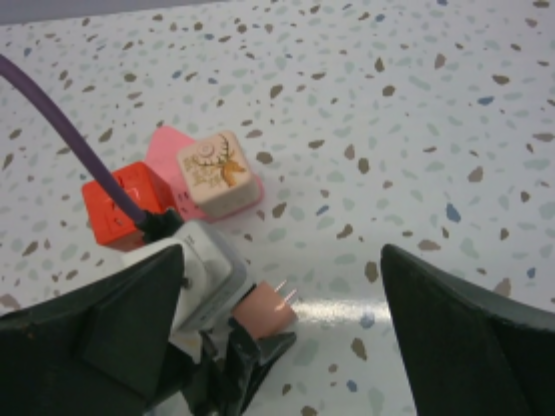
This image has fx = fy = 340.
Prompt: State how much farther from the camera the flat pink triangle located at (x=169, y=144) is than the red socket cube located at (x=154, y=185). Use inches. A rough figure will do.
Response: 3 inches

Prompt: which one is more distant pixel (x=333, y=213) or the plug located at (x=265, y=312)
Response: pixel (x=333, y=213)

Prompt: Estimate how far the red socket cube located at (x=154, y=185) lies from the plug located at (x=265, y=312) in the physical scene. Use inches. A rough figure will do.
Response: 6 inches

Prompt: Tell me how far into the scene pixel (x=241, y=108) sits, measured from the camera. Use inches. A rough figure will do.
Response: 17 inches

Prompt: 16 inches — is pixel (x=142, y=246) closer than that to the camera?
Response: yes

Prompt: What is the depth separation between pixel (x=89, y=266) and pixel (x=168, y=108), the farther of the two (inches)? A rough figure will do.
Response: 3 inches

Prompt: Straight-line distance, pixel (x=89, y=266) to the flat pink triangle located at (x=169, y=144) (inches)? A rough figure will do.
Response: 6 inches

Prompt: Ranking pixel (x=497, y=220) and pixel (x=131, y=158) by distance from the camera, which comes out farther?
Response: pixel (x=131, y=158)

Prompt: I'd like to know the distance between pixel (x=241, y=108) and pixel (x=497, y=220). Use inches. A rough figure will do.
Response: 12 inches

